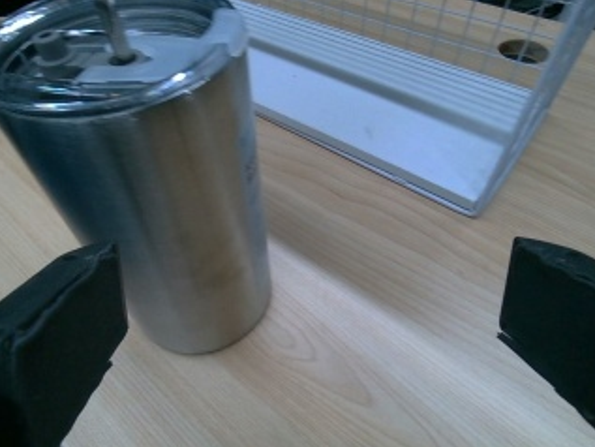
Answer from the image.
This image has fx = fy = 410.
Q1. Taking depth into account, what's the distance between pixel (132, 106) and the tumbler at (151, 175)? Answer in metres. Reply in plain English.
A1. That's roughly 0.026 meters.

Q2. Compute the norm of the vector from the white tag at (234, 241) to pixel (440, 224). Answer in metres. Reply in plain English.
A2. I can't see the white tag here.

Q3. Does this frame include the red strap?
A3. no

